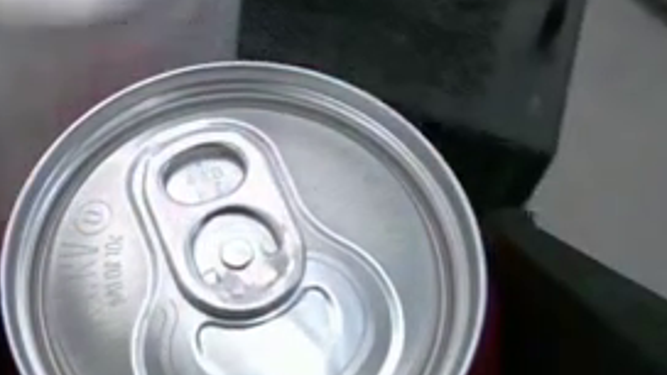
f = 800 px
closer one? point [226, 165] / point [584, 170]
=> point [226, 165]
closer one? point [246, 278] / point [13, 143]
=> point [246, 278]
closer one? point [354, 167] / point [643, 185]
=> point [354, 167]
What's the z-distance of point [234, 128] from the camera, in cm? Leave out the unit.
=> 9.8
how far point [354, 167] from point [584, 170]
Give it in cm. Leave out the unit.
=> 139.5
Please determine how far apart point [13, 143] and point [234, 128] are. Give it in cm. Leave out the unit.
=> 5.7
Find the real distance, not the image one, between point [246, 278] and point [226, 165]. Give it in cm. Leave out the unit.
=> 1.5
